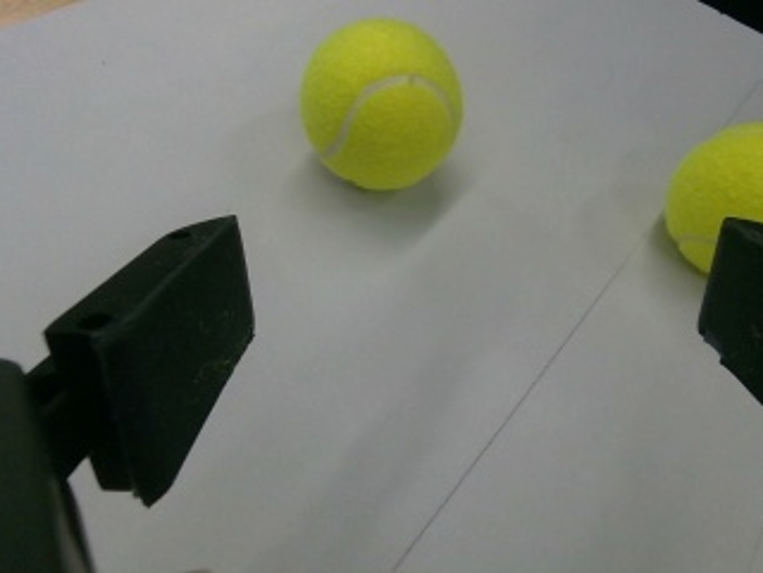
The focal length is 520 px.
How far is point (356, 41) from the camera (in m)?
0.185
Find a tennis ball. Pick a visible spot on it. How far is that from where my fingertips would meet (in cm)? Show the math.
Where the fingertips would meet: at (465, 264), depth ~ 10.8 cm
Tennis ball: at (382, 87), depth ~ 18.3 cm
Forward = object depth - fingertip depth = 18.3 - 10.8 = 7.5 cm
Right of the fingertips ~ -2.6 cm
Down from the fingertips ~ -6.6 cm
Total distance = sqrt(forward**2 + right**2 + down**2) = sqrt(7.5**2 + (-2.6)**2 + (-6.6)**2) = 10.3 cm
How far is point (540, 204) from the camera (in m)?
0.246
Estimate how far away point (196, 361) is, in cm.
7.9
